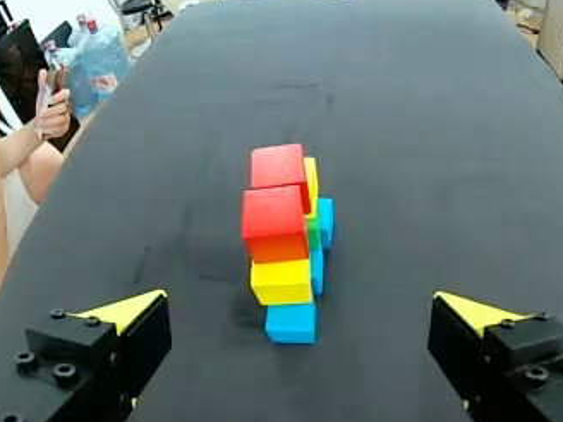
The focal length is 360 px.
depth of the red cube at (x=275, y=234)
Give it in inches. 6.9in.
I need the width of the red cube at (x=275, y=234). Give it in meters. 0.031m.
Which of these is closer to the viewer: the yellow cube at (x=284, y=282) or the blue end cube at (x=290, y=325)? The yellow cube.
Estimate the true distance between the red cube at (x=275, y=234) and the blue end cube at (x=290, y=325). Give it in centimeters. 8.7cm.
